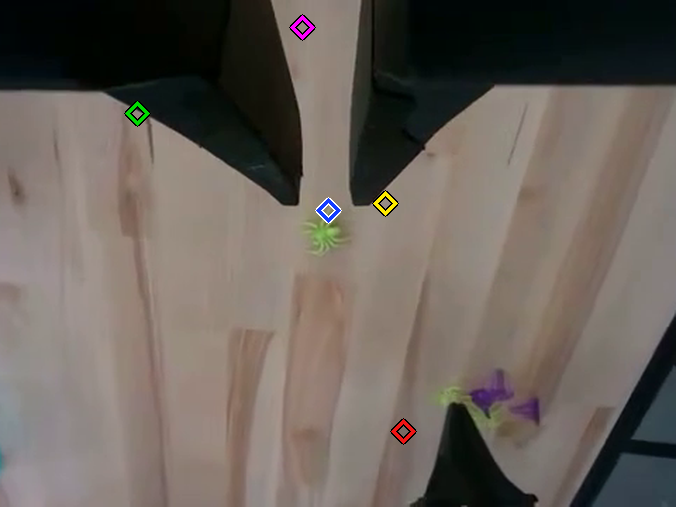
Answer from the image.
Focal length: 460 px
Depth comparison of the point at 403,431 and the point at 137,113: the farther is the point at 403,431.
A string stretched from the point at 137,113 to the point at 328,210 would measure 121 millimetres.
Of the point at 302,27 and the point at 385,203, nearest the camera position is the point at 302,27.
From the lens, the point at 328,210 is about 285 millimetres away.
